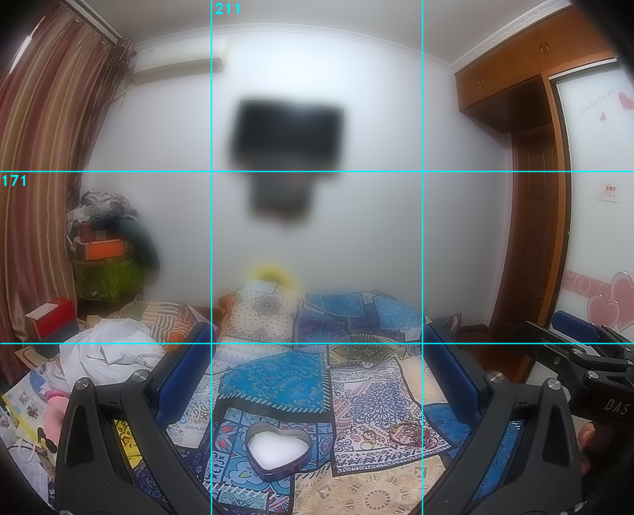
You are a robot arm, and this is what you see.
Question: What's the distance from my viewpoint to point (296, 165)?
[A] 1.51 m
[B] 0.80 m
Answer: A

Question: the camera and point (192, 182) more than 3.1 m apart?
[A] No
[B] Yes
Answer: A

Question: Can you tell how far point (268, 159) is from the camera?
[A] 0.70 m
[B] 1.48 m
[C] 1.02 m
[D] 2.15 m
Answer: B

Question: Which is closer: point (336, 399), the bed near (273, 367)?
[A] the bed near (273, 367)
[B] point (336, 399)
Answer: B

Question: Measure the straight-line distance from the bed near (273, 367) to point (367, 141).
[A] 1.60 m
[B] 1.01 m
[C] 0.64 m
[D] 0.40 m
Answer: A

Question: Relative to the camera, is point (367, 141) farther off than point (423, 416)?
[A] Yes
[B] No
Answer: A

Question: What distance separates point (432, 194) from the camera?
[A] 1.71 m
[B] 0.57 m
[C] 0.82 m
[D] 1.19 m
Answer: A

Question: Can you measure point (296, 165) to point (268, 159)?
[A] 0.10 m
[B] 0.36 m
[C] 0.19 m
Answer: C

